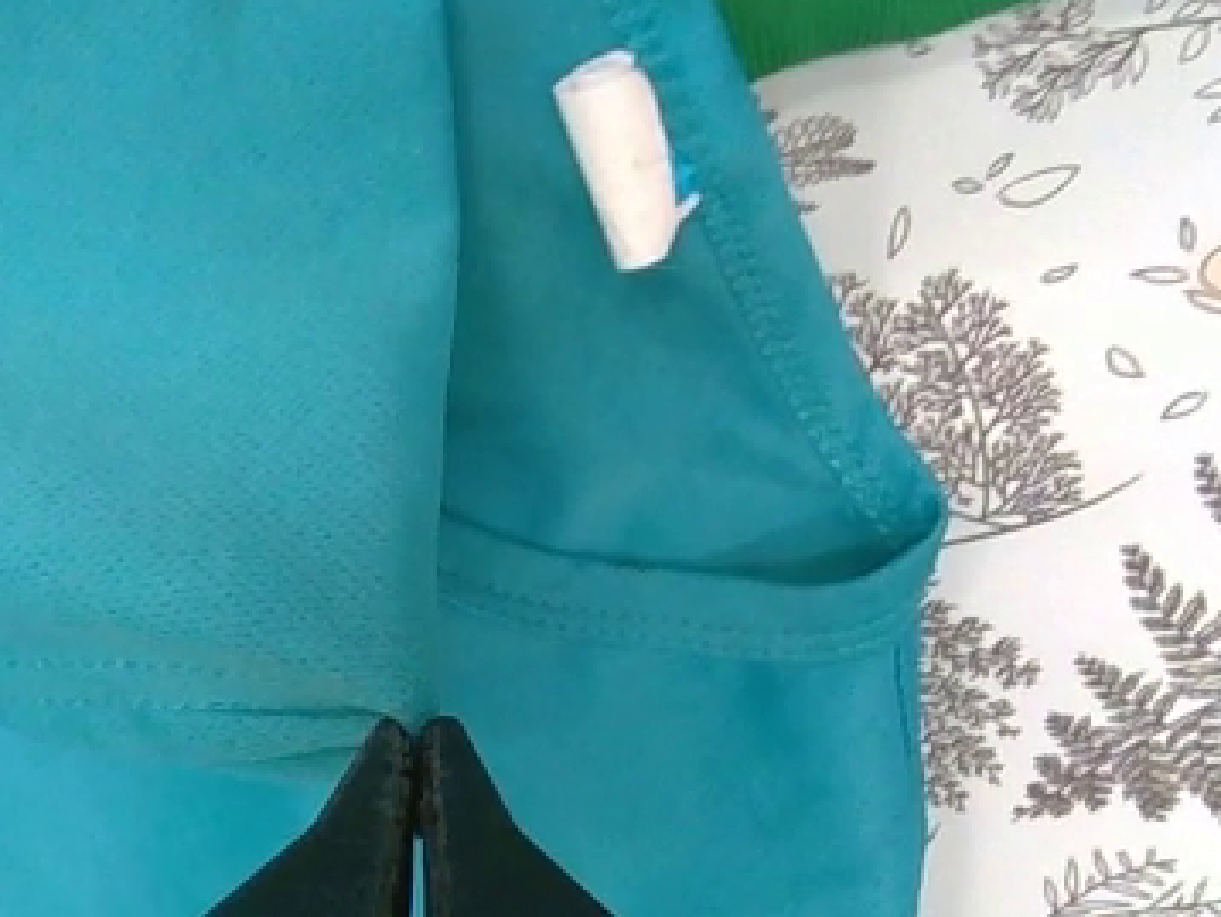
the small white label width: 1.2 cm
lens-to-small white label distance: 17.6 cm
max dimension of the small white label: 2.8 cm
